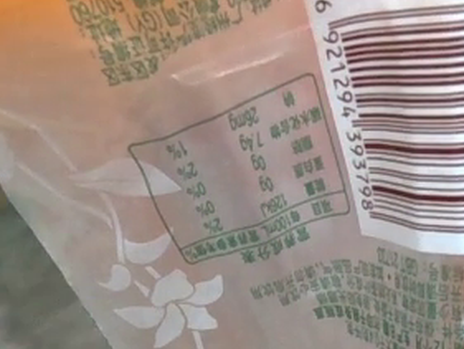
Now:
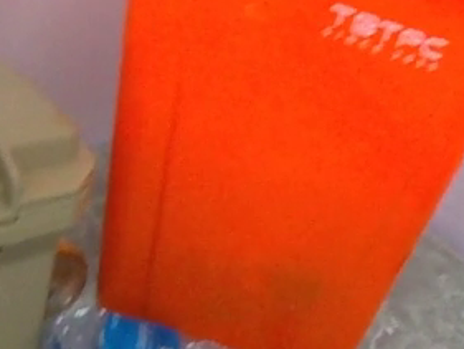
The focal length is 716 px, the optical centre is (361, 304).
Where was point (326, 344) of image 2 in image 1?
hidden
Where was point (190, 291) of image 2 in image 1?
hidden
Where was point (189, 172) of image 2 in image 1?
hidden
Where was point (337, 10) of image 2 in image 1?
out of view
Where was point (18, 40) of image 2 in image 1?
out of view
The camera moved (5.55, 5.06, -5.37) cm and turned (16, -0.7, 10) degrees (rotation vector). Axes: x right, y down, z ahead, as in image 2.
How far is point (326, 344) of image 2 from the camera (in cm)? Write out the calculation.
Same point in image 1: hidden, so can't triangulate
Estimated depth ≈ 63.1 cm
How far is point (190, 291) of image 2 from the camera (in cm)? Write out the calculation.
Same point in image 1: hidden, so can't triangulate
Estimated depth ≈ 58.1 cm
